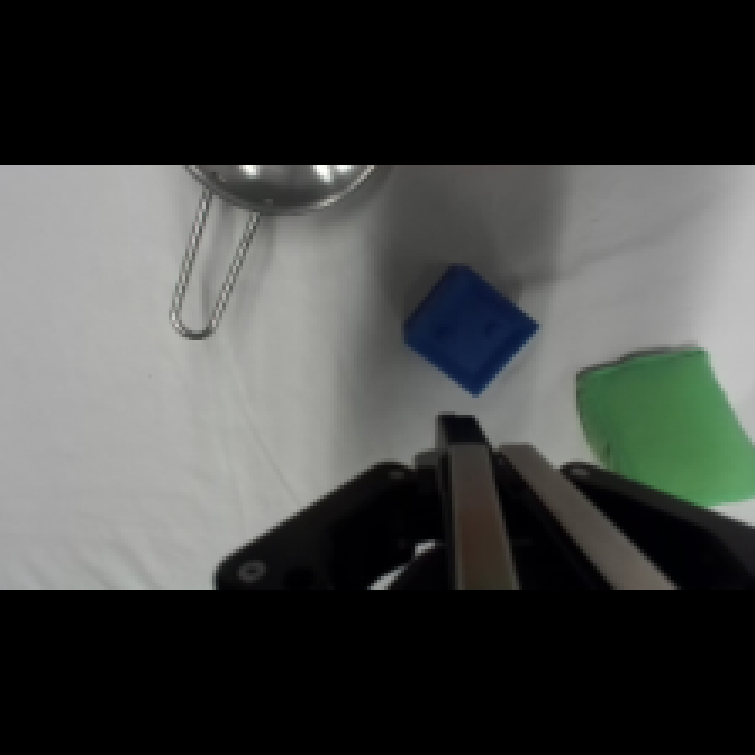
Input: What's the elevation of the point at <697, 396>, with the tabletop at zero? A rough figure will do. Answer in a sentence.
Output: Relative to the tabletop, the height of the point at <697, 396> is 1 inch.
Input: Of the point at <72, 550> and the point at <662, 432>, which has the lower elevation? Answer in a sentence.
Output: Of the point at <72, 550> and the point at <662, 432>, the point at <72, 550> is lower.
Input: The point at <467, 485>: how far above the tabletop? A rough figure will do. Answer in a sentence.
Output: Measured up from the tabletop, the point at <467, 485> is at 8 inches.
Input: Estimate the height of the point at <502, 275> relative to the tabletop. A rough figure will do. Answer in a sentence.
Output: Relative to the tabletop, the height of the point at <502, 275> is 0 inches.
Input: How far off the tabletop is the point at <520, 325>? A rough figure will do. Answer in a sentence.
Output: The point at <520, 325> is 2 inches above the tabletop.
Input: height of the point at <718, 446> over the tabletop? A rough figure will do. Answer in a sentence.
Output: Relative to the tabletop, the height of the point at <718, 446> is 2 inches.
